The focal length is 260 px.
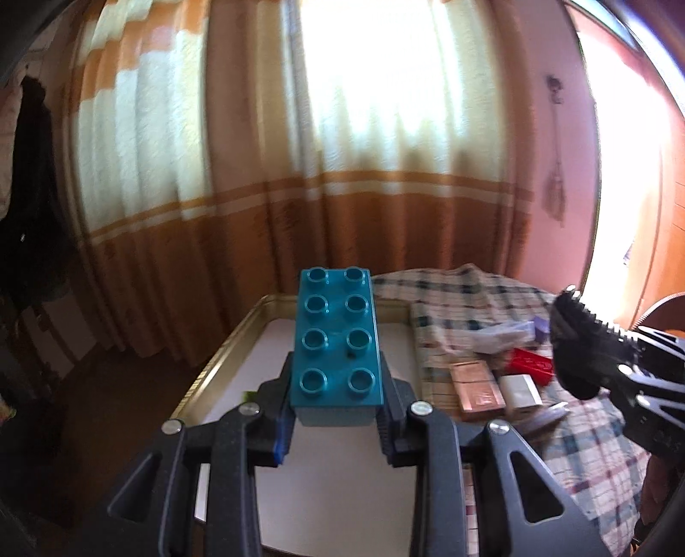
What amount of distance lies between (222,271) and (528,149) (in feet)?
3.228

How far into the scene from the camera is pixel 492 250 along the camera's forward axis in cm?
67.2

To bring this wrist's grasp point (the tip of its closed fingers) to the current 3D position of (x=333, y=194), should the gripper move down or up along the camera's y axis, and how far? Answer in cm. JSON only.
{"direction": "up", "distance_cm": 30.3}

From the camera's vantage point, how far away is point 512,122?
477 mm

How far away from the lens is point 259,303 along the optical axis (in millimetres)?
329

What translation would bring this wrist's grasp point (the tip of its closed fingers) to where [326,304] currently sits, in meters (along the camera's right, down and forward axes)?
(-0.003, -0.030, -0.030)

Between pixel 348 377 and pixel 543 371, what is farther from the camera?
pixel 543 371

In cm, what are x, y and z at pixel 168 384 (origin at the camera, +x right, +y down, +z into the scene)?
(-77.8, 43.0, 99.4)

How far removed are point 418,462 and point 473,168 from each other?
2.646 ft

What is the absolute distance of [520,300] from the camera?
0.382 metres

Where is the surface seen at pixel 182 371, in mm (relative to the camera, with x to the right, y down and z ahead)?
(-736, 377, 1072)

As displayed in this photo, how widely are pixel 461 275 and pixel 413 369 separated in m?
0.286

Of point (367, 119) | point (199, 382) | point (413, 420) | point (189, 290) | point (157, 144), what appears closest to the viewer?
point (413, 420)

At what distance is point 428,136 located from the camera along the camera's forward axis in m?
0.590

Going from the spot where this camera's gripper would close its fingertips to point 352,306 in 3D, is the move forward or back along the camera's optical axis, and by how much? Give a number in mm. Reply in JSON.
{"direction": "back", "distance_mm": 26}

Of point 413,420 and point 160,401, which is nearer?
point 413,420

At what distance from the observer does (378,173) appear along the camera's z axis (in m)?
0.654

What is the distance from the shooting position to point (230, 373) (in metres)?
0.260

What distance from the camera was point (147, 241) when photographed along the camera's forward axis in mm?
822

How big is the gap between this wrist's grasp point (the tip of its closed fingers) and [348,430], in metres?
0.117

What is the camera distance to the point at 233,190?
2.062ft

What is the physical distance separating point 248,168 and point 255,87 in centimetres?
25.4

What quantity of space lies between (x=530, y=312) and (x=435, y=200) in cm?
42.1

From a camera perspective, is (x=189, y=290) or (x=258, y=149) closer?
(x=258, y=149)

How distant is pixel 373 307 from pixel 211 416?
20.8cm

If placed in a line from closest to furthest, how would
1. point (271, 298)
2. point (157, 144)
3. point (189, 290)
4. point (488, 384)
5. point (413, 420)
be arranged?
point (413, 420), point (488, 384), point (271, 298), point (157, 144), point (189, 290)

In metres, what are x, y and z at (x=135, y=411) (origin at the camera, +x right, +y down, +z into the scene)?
(-0.907, 0.535, 0.842)
